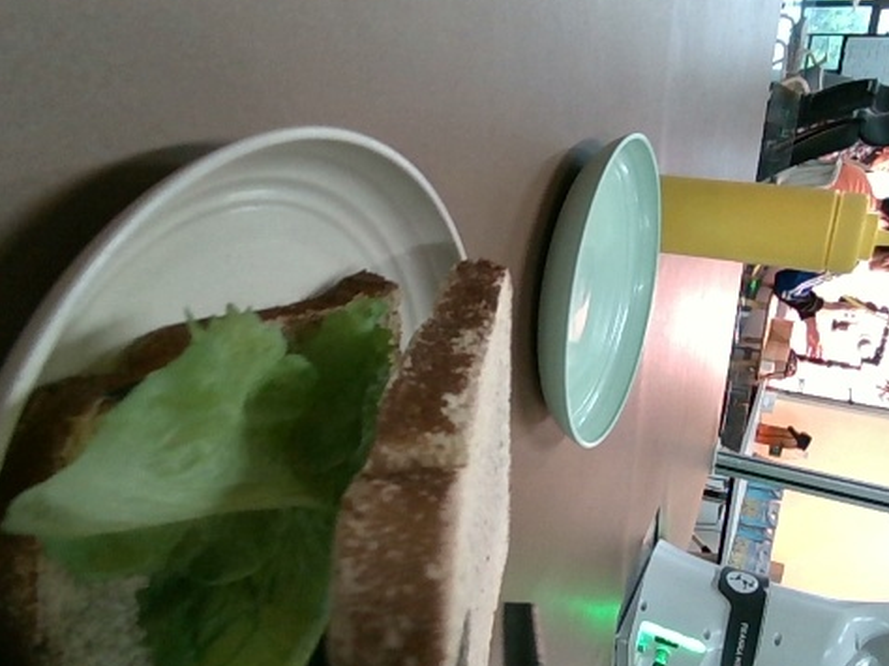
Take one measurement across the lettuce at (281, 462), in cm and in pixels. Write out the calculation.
True size ≈ 8.3 cm
Endpoints: (138, 604), (391, 355)
Size in the image = √((391 - 138)² + (604 - 355)²) = 355 px
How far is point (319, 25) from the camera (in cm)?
21.7
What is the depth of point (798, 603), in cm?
84.2
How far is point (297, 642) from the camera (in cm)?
18.5
